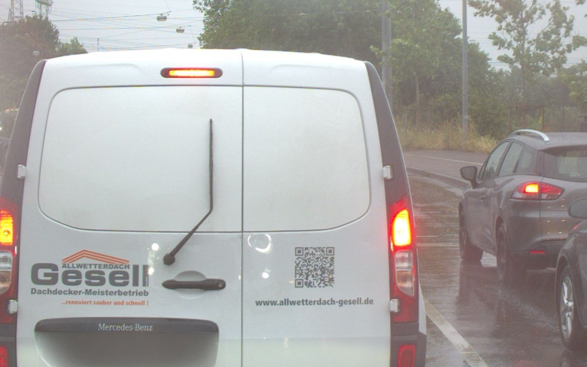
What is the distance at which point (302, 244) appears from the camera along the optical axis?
19.1 feet

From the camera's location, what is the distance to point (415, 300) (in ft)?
19.1

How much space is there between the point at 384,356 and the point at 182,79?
1.28 metres

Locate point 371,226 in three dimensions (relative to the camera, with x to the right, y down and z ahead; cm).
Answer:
(29, 16, 582)

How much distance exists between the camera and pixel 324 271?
5.80m

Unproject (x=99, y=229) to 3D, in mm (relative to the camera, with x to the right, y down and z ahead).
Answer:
(-723, 170, 5785)

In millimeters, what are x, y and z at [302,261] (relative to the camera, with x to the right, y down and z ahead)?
(33, 288, 5787)

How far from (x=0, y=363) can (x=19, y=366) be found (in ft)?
0.25

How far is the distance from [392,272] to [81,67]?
141 cm

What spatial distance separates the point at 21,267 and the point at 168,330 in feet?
1.98

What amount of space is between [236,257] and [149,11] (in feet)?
3.20

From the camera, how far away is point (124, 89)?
229 inches

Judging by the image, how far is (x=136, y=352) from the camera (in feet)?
19.1

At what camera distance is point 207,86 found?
645cm

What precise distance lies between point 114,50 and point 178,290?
0.93m

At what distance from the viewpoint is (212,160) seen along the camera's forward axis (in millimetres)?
5798

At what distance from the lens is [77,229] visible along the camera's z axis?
579 centimetres

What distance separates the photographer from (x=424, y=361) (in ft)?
19.4
